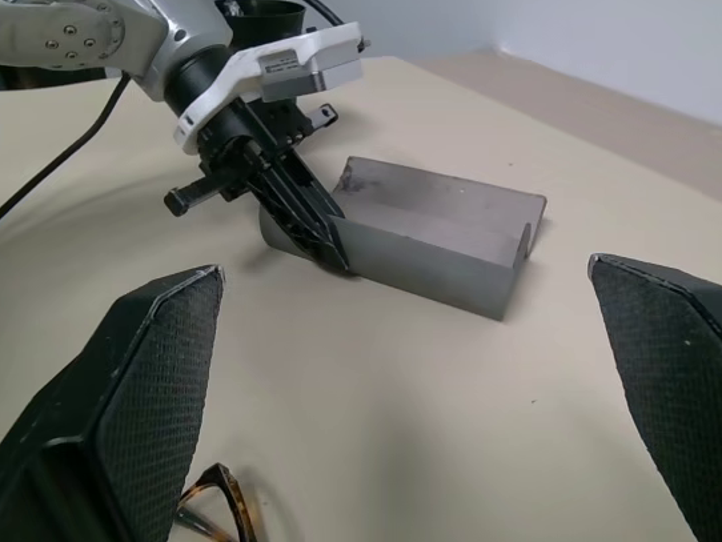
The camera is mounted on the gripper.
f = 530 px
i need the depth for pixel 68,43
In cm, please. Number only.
25.3
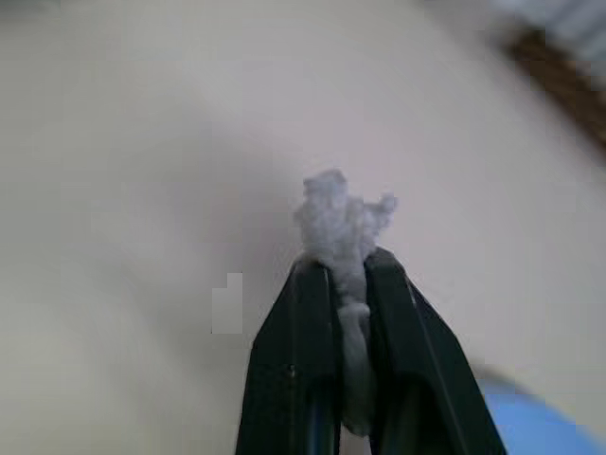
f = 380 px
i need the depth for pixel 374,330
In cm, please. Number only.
6.5
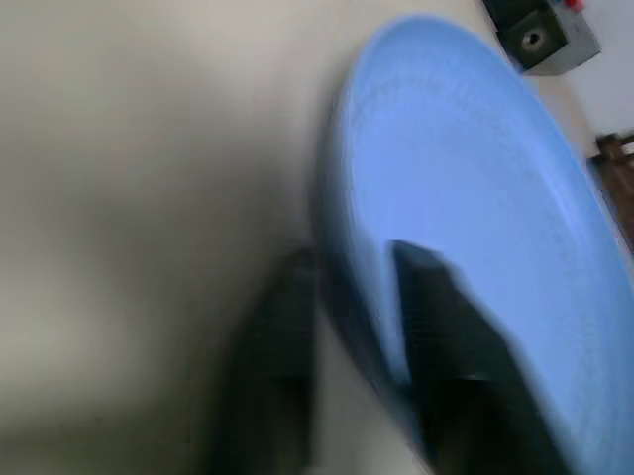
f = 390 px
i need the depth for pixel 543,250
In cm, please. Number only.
20.0
